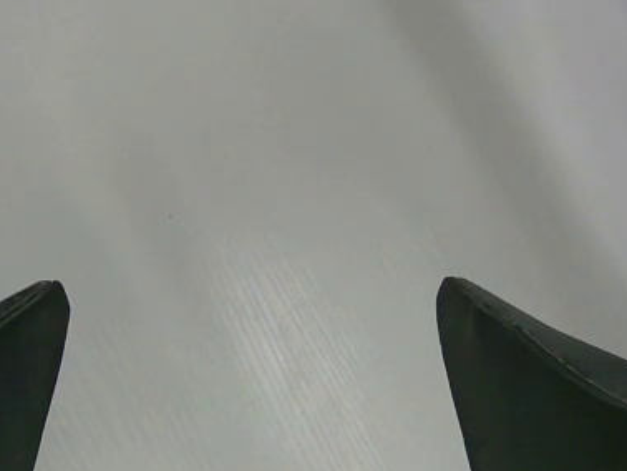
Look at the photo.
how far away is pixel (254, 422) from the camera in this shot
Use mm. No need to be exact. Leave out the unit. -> 356
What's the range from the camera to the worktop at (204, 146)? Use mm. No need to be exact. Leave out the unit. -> 375
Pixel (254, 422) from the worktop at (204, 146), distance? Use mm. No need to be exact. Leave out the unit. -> 158
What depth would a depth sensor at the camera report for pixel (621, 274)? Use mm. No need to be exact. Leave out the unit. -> 474
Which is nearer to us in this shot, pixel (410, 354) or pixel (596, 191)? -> pixel (410, 354)
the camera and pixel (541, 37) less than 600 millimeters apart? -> Yes.
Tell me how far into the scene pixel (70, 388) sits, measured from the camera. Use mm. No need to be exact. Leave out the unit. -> 322
